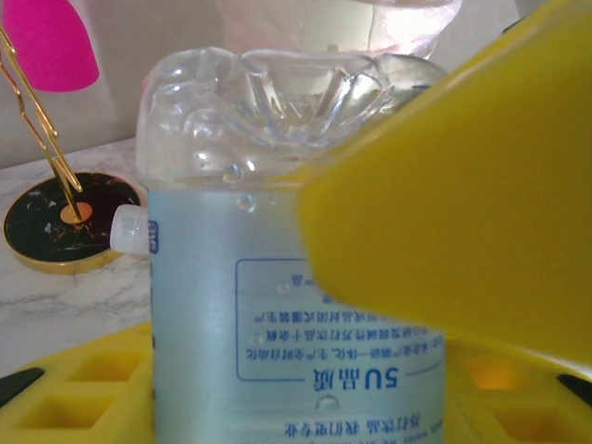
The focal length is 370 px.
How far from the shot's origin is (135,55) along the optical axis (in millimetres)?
535

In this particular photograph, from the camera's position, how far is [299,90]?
65mm

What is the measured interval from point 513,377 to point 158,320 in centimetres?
6.3

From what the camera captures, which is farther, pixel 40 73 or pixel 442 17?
pixel 40 73

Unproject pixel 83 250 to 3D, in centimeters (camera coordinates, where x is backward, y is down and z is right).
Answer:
(-42.4, 3.3, -24.7)

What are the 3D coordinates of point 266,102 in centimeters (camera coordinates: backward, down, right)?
(-6.5, -2.1, -0.5)

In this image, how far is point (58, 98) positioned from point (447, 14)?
50.8cm

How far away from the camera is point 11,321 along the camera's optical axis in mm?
379

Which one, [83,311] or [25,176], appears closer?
[83,311]

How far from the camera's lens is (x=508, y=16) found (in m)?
0.625

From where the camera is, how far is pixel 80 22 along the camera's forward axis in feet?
1.350

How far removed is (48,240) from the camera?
42.4 centimetres

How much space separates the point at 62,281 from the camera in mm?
416

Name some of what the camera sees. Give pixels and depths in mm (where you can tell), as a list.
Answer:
- blue-labelled bottle (270, 306): 54 mm
- pink glass (44, 38)

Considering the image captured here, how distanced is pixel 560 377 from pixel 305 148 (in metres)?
0.060

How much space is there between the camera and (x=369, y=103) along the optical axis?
0.206ft

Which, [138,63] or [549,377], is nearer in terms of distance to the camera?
[549,377]

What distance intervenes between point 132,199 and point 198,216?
47.5 centimetres
